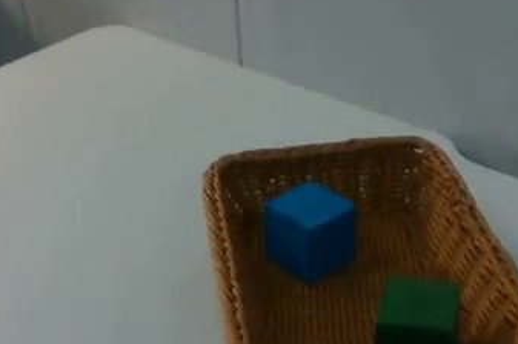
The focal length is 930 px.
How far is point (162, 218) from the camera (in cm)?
80.3
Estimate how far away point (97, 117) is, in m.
0.952
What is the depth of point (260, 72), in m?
1.020
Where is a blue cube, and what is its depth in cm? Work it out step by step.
Position in the image: (308, 220)
Opposite edges: (311, 183), (311, 283)
Apparent size = 283 − 183 = 100 px
Physical size ≈ 7.8 cm
Distance from the camera = focal length × physical size / apparent size = 930 × 7.8 / 100 = 72.5 cm
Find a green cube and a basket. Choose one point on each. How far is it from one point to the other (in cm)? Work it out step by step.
Green cube: pixel (418, 312), depth ≈ 59.3 cm
Basket: pixel (302, 338), depth ≈ 65.8 cm
Difference across the image ≈ 7.5 cm
Depth difference = 65.8 − 59.3 = 6.5 cm
Total distance = √(difference across the image² + depth difference²) = √(7.5² + 6.5²) = 9.9 cm
